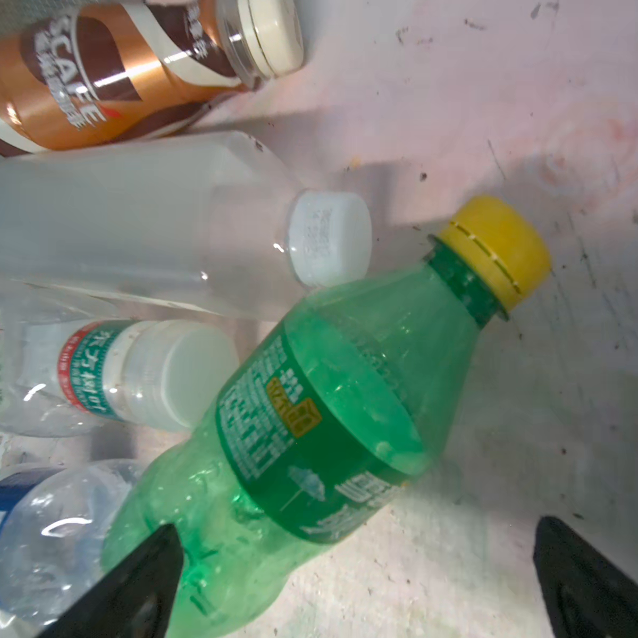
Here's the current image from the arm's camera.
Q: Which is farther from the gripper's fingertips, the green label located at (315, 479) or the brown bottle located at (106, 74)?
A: the brown bottle
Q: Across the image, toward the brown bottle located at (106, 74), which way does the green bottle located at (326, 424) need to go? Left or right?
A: left
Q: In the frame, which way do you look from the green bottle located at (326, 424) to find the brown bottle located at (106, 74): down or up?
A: up
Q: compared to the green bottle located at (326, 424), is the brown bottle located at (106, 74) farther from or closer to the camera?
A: farther
